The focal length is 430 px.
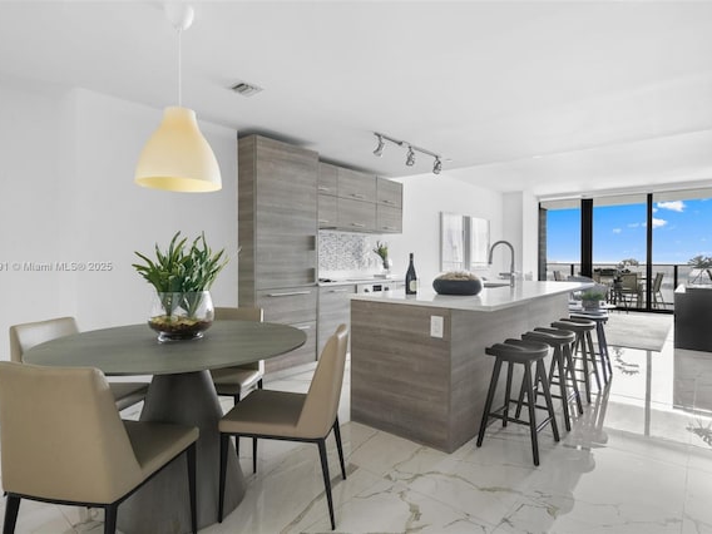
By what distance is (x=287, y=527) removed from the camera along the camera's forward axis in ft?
5.97

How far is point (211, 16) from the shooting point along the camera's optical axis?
2.07m

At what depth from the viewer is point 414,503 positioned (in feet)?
6.58

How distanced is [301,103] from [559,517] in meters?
3.00

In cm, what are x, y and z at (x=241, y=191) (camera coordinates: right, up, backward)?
(-107, 71, -397)

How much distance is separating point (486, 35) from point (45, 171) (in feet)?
10.1

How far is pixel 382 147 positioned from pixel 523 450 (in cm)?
283

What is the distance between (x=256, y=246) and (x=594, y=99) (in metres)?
2.91

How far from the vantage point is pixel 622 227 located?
417 inches

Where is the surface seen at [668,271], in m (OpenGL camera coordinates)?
(7.20, -0.10, -9.92)

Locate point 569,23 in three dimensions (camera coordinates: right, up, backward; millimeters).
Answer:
(1056, 1206, -2125)

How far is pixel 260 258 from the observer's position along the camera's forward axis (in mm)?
3885

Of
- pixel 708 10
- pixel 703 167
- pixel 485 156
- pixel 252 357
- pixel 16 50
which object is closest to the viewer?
pixel 252 357

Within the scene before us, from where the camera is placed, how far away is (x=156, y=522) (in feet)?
5.70

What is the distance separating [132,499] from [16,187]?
2.40 meters

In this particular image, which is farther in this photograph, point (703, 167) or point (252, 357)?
point (703, 167)

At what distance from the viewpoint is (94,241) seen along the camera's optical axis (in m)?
3.06

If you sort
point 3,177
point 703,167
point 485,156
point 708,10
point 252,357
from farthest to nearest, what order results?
point 703,167
point 485,156
point 3,177
point 708,10
point 252,357

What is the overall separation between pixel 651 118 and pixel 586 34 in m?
1.79

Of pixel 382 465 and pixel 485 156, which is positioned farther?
pixel 485 156

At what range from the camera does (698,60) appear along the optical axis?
252 centimetres

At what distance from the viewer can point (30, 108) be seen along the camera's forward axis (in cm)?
301
